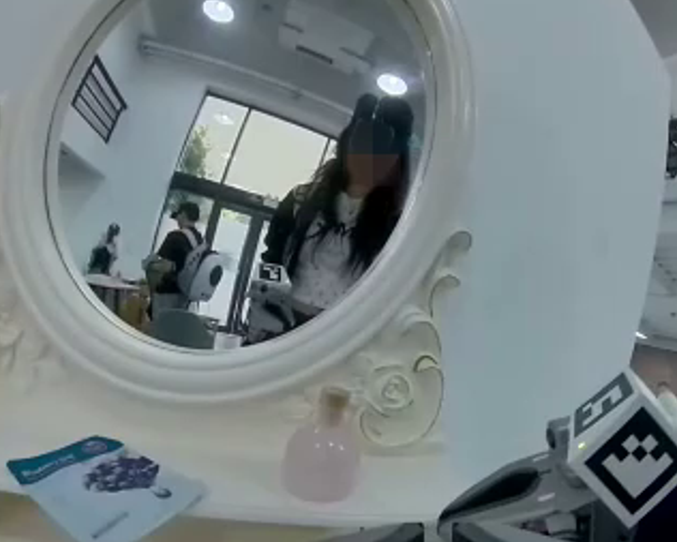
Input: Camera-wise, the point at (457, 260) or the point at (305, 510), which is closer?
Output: The point at (305, 510).
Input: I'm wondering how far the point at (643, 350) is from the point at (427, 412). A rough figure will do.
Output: 549 cm.
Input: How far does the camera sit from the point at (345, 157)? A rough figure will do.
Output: 43 cm.
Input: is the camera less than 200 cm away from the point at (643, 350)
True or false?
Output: False.
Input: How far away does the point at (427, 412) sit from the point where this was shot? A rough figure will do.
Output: 39 cm.
